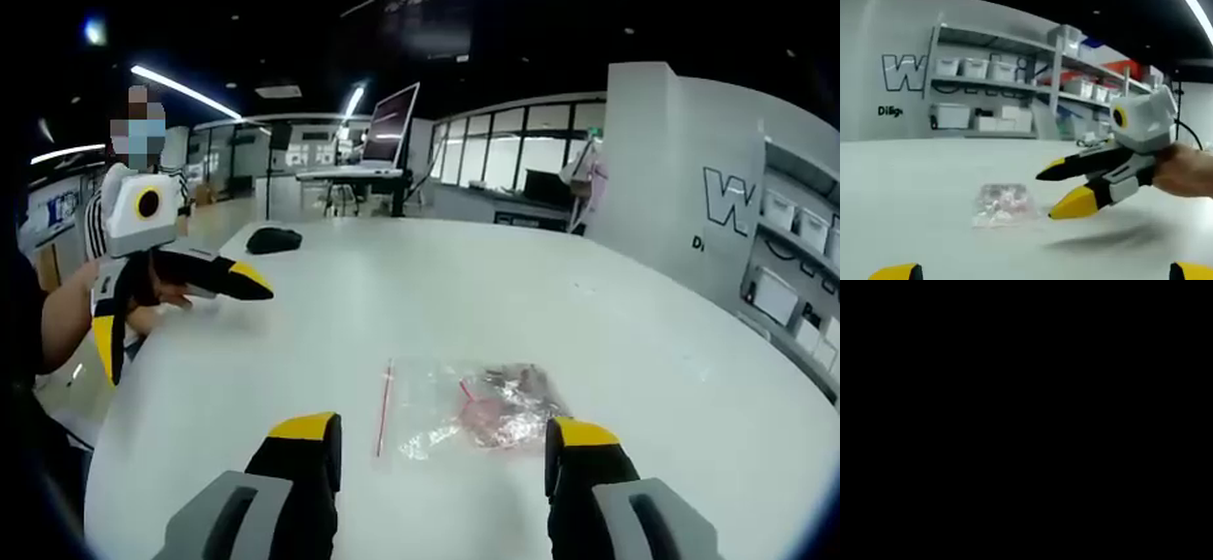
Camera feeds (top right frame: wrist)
How far is the surface at (1017, 51) beyond the table at pixel (866, 213) as seen from the camera (m)? No need to be exact. Number only.
2.7

I need to know which of the surface at (914, 78) and the surface at (1120, 244) is farther from the camera.
surface at (914, 78)

Does the surface at (1033, 232) fall at a range of less than 0.12m from the camera? (Y/N)
N

From this vantage point, how far off is the surface at (939, 111) (m)? No need to be exact. Number only.
2.3

Estimate depth: the surface at (1059, 267). Give it in m. No need to be exact. Number only.
0.2

How far is the surface at (1095, 80) from me, looking through this camera (m)? No need to be exact. Number only.
3.7

How far is the surface at (1017, 51) to the table at pixel (866, 213) (m)? No need to be exact. Number only.
3.0

